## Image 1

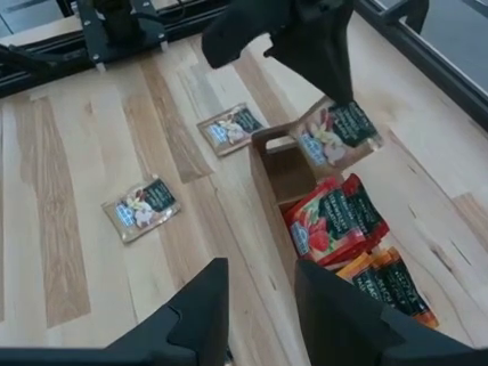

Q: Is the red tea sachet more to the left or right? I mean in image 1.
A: right
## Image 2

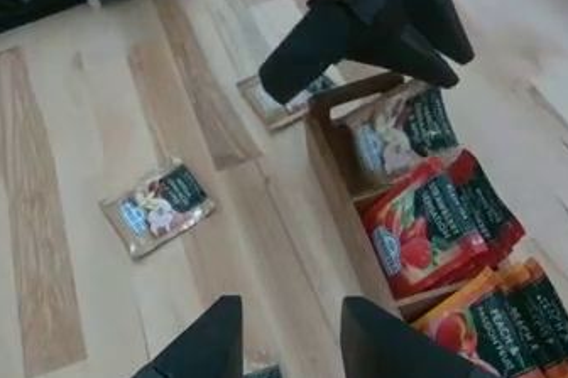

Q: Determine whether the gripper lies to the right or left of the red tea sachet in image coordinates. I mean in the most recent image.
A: left
